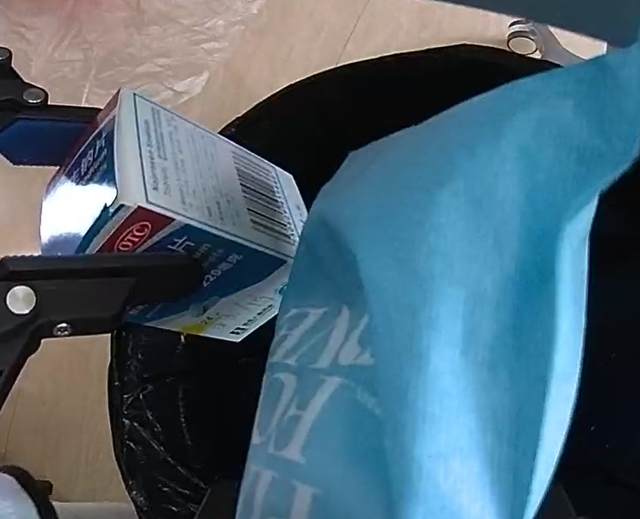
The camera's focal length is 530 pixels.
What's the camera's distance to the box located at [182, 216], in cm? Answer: 12.6 centimeters
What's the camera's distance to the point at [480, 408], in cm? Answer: 6.2 centimeters
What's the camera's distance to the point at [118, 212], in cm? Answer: 11.7 centimeters
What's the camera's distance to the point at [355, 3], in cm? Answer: 96.2 centimeters
